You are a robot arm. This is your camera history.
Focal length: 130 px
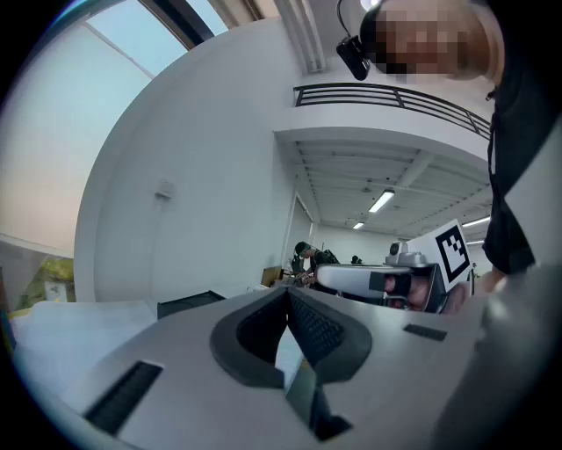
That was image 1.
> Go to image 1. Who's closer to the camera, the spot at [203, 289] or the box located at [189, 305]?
Looking at the spot at [203, 289] and the box located at [189, 305], the camera sits closer to the box located at [189, 305].
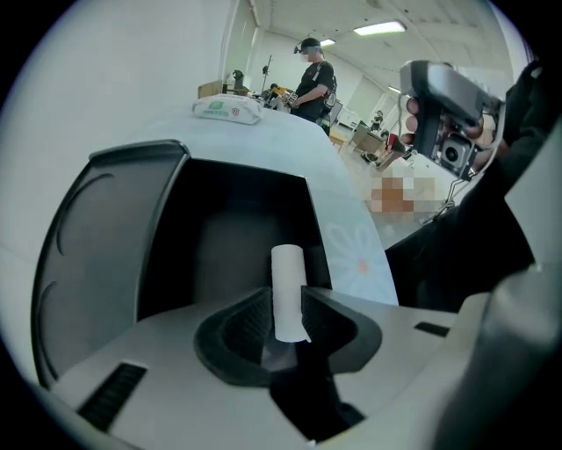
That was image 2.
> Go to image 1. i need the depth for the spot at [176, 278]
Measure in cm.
Relative to the camera, the spot at [176, 278] sits at a depth of 64.5 cm.
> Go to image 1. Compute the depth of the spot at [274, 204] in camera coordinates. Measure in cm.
Measured from the camera, the spot at [274, 204] is 184.4 cm away.
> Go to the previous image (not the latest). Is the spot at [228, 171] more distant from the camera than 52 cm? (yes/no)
Yes
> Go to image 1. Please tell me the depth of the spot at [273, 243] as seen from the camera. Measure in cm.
The distance from the camera to the spot at [273, 243] is 198.1 cm.
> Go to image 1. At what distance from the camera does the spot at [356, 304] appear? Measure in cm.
The z-distance from the camera to the spot at [356, 304] is 6.9 cm.
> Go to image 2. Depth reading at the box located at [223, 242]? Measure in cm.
Seen from the camera, the box located at [223, 242] lies at a depth of 14.1 cm.
